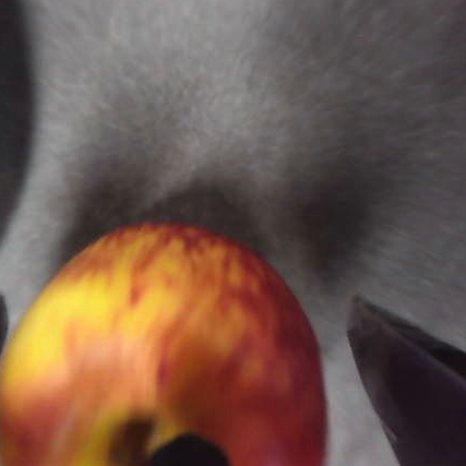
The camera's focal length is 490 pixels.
> how far is the apple located at 167,335 away from the gripper tips
5.0 cm
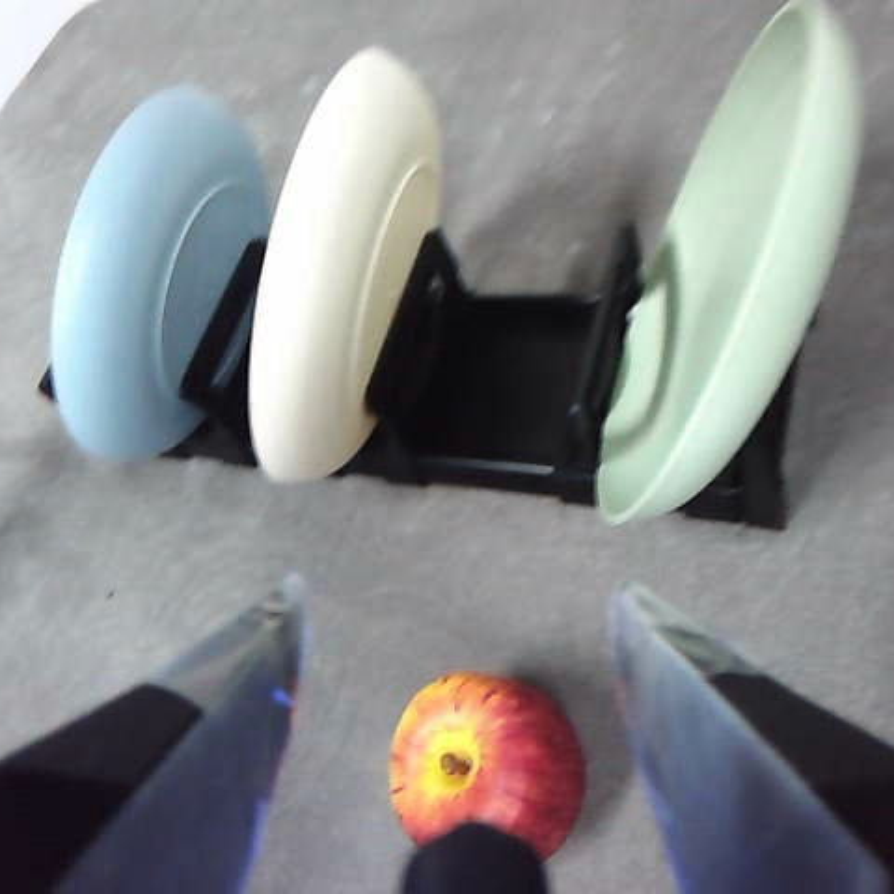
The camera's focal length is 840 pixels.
> how far is the plate located at 172,205 away from the gripper tips
31.3 cm
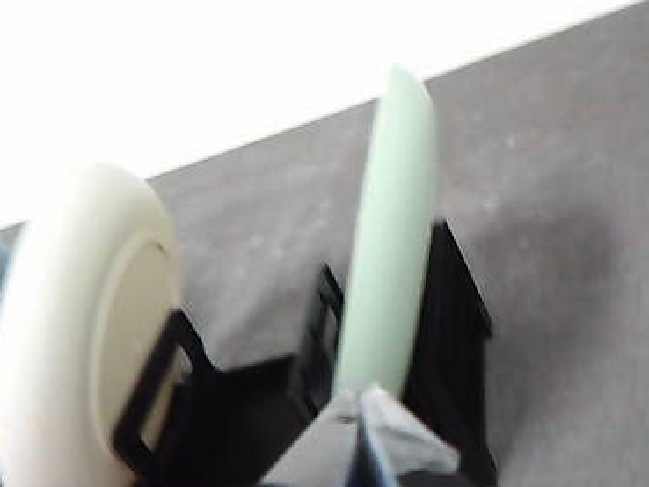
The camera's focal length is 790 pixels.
> how far is the plate located at 92,282 away from the gripper tips
26.6 cm
